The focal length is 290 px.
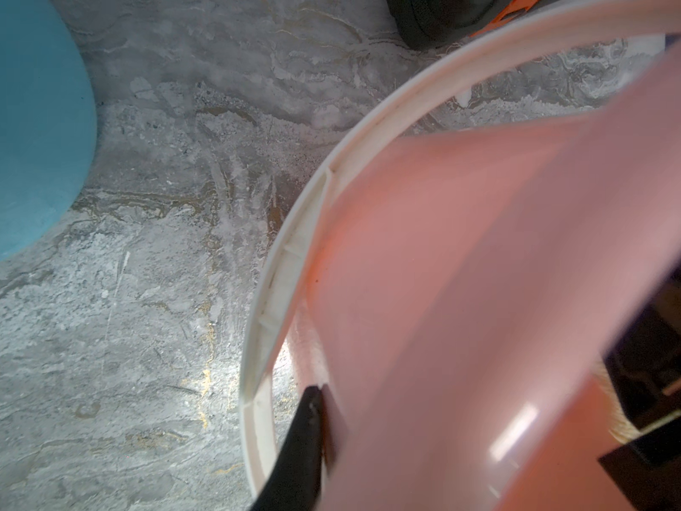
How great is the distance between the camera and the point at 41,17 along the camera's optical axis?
14.2cm

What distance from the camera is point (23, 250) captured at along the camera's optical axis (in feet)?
0.568

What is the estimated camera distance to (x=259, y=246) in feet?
0.703

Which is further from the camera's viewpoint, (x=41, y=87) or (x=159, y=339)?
(x=159, y=339)

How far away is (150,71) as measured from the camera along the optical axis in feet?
0.575

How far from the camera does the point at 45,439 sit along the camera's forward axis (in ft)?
0.637

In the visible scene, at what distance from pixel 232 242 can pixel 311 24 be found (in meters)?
0.156

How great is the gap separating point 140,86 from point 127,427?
21.6 cm

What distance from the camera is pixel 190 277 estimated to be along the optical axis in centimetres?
20.4

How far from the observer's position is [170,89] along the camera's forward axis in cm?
18.0

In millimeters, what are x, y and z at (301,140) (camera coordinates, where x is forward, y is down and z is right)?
(210, -80, -29)

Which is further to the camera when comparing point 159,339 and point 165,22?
point 159,339

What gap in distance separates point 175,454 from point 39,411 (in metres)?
0.090

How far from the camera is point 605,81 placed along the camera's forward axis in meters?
0.287

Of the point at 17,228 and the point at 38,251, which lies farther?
the point at 38,251

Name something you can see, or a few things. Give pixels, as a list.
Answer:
- white handle [287, 282]

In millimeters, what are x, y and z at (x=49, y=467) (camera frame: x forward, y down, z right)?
(198, 133, -194)

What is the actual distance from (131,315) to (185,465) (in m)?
0.117
